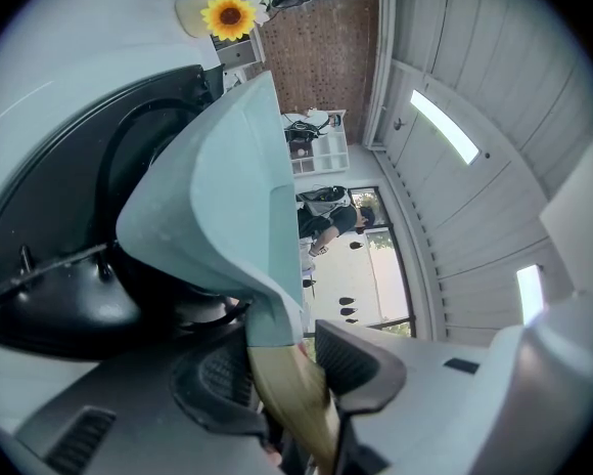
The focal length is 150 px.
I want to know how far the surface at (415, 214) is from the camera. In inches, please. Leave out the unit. 94.7
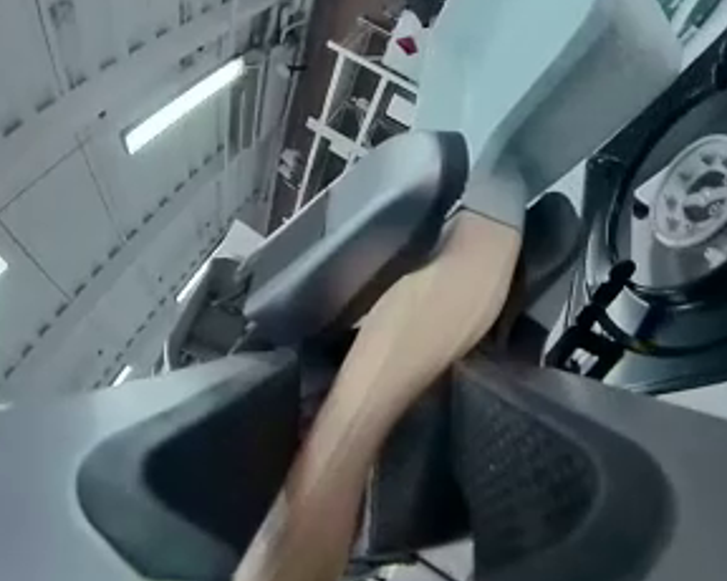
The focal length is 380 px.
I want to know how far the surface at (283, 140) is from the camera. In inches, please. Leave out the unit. 176.3
